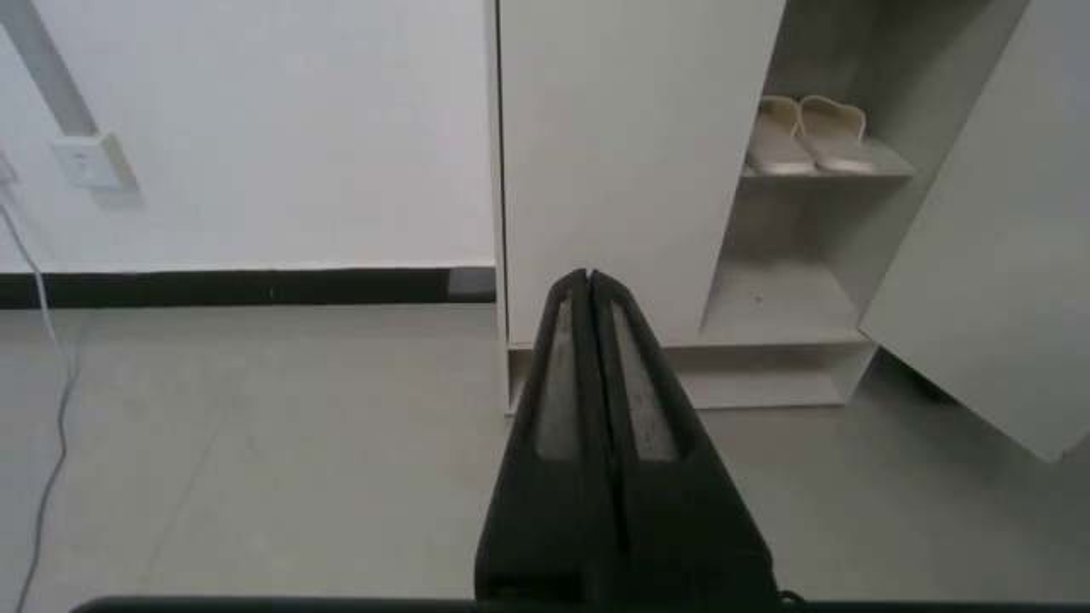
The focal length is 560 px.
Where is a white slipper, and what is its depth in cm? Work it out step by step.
Position in the image: (835, 121)
Endpoints: (799, 132), (862, 135)
Size in the image = sqrt((862 - 799)**2 + (135 - 132)**2) = 63 px
Actual size ~ 6.4 cm
Distance = focal length * actual size / size in the image = 560 * 6.4 / 63 = 56.9 cm
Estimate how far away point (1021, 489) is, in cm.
62.6
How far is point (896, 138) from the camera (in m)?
0.574
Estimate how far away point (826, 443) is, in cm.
66.2
